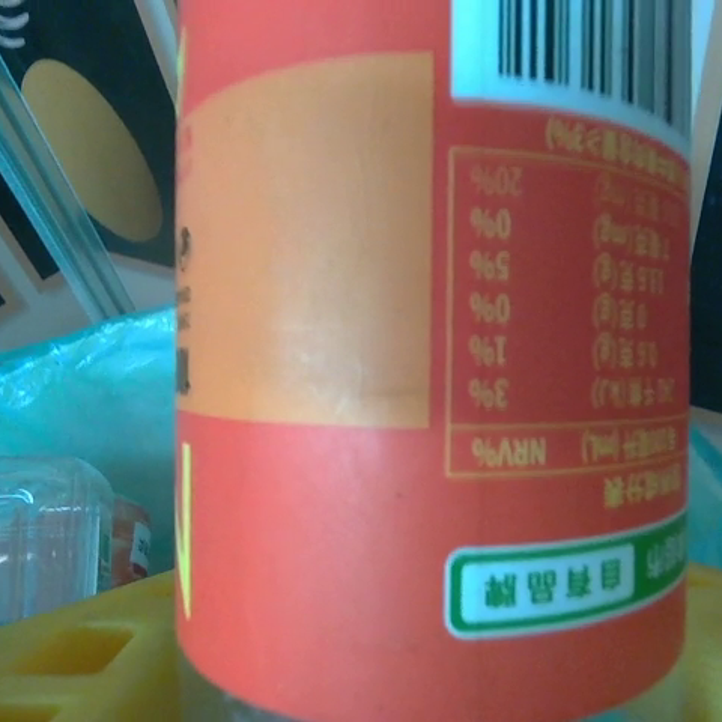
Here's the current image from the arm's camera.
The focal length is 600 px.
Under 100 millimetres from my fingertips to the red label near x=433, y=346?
Yes

